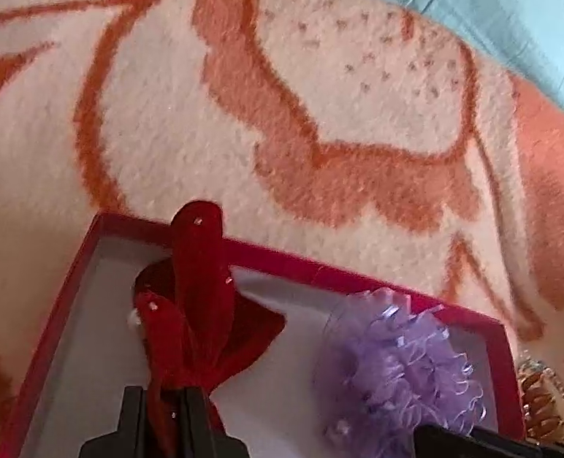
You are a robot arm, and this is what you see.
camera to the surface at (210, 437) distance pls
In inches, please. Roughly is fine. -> 3 inches
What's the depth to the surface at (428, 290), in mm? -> 255 millimetres
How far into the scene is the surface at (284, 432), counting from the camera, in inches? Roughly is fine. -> 6 inches
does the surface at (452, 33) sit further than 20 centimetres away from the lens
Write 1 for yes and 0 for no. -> 1
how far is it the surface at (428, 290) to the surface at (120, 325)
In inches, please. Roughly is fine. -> 7 inches
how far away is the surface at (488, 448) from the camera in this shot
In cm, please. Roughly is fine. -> 13 centimetres
